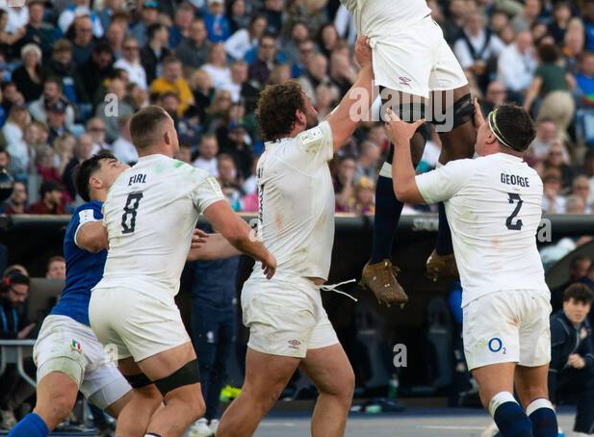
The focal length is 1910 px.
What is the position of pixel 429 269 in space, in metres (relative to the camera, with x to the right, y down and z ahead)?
(0.82, 0.31, 11.84)

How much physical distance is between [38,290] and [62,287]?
38 cm

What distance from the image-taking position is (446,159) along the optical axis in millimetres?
11743

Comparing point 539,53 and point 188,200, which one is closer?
point 188,200

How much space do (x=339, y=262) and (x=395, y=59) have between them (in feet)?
28.8

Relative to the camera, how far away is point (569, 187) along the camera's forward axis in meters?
22.0

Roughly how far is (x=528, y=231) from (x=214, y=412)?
738 cm

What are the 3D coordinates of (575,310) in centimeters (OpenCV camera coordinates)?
(237, 79, 1623)

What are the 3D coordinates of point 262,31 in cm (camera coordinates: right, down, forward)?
(-41, -219, 2234)

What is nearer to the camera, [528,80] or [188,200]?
[188,200]

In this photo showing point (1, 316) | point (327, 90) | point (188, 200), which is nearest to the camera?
point (188, 200)

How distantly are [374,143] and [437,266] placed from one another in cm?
961

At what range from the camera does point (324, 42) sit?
22.4 metres

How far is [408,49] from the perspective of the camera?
11.4 meters

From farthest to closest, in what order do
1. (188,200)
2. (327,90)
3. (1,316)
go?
(327,90) > (1,316) > (188,200)

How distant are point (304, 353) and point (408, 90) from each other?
1.72m

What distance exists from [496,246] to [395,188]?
0.66 m

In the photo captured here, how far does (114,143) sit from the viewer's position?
20.3 meters

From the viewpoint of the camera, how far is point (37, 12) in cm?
2109

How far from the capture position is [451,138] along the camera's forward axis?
457 inches

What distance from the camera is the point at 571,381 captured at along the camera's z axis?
1582 cm

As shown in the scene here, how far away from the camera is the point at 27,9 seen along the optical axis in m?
21.3
